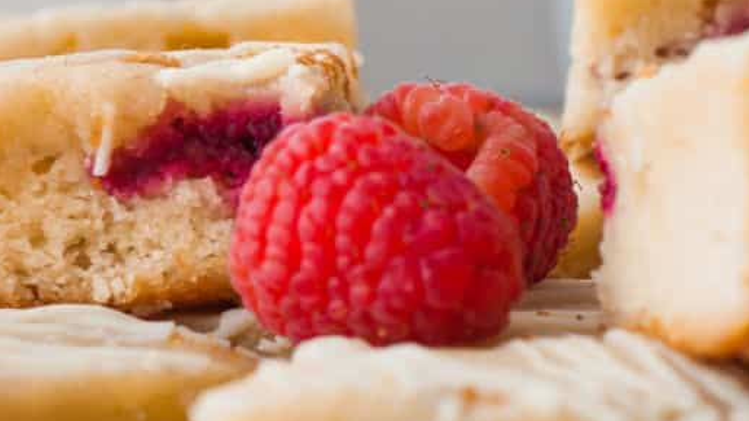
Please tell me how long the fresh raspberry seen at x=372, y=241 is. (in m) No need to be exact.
0.03 m.
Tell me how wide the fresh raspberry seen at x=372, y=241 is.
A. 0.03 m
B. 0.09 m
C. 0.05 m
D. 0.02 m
D
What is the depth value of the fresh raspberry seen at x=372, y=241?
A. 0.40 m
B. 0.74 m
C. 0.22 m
A
